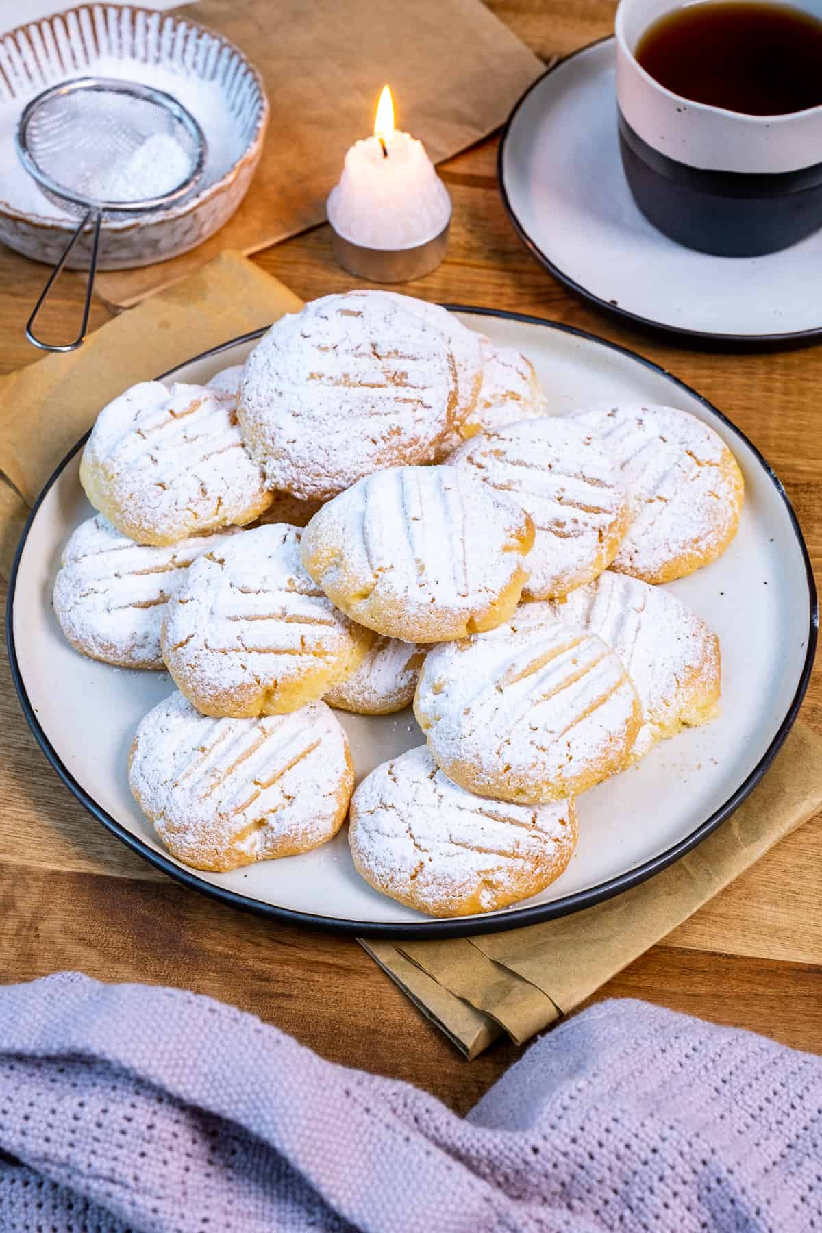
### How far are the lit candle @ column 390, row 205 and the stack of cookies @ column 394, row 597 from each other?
20.5 centimeters

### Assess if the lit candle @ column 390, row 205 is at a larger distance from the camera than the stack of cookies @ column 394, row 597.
yes

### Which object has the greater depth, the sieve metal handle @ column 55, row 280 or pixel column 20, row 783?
the sieve metal handle @ column 55, row 280

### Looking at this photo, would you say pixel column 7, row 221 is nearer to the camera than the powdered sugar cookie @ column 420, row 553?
no

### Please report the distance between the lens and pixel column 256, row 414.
55.9 centimeters

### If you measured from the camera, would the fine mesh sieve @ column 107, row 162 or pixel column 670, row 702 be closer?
pixel column 670, row 702

